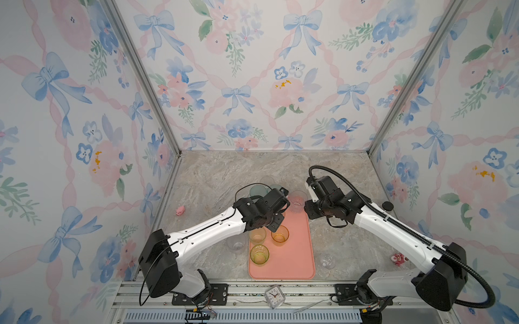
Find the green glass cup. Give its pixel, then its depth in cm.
(259, 254), 84.6 cm
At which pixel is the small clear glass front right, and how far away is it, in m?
(328, 261), 0.824 m
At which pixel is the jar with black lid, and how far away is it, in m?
(388, 206), 0.894 m
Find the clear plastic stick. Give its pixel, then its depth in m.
(305, 308), 0.732 m
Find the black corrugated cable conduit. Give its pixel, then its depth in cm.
(335, 174), 56.4 cm
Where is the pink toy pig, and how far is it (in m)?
(179, 211), 0.956 m
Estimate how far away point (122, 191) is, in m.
0.77
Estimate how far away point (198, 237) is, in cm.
45.6
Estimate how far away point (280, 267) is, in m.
0.81
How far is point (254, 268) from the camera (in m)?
0.81
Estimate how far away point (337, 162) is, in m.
1.20
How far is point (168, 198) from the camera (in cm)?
105.2
